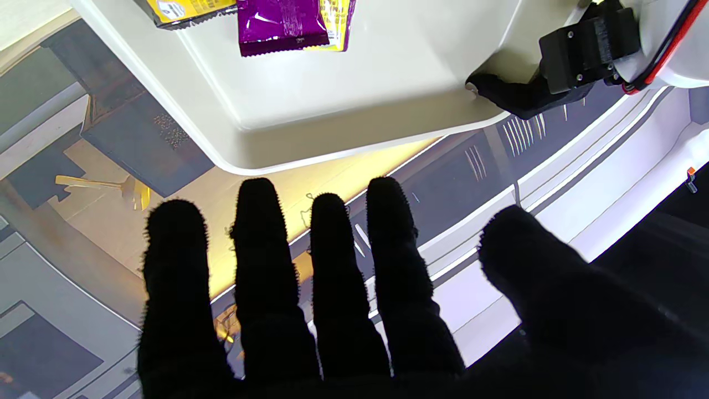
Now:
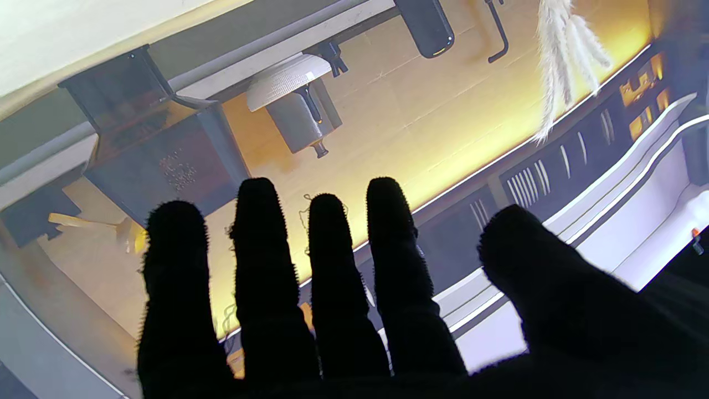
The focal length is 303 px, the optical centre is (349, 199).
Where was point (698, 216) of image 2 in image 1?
[696, 155]
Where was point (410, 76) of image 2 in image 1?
hidden
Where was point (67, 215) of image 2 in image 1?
[72, 177]
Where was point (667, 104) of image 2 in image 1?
hidden
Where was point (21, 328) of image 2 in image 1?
[48, 282]
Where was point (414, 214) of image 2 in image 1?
[409, 162]
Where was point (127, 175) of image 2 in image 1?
[124, 135]
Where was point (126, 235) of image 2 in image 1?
[131, 193]
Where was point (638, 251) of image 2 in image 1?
[632, 191]
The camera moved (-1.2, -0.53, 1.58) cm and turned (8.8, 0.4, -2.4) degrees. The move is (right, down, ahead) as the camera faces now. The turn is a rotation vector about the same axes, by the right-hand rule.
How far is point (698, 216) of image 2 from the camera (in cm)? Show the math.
In image 1: (696, 155)
Lens distortion: too large to triangulate
Depth by eye ≈ 98.3 cm
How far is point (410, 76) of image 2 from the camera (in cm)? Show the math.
In image 1: hidden, so can't triangulate
Depth by eye ≈ 55.5 cm
